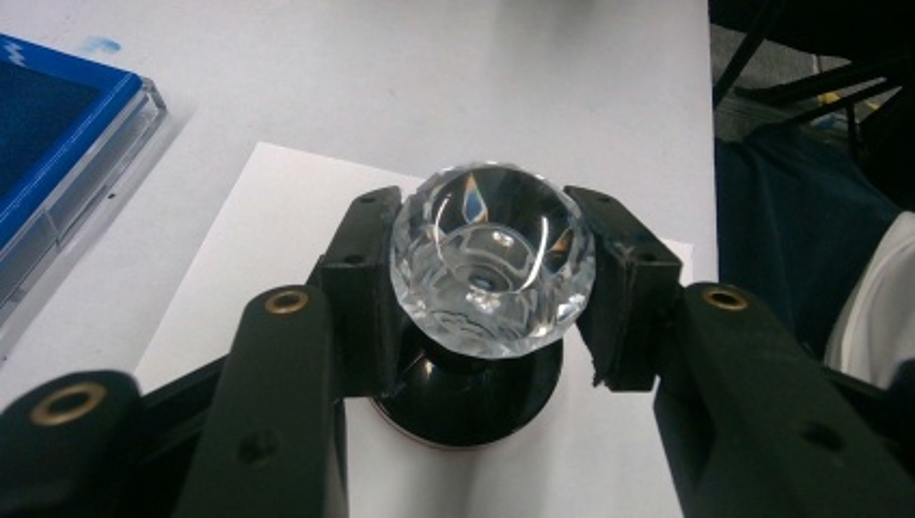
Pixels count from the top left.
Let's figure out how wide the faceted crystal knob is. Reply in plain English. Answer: A grasp on the faceted crystal knob requires a jaw opening of about 36 mm.
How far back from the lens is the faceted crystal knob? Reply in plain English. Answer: Looking through the camera, the faceted crystal knob is about 86 mm away.
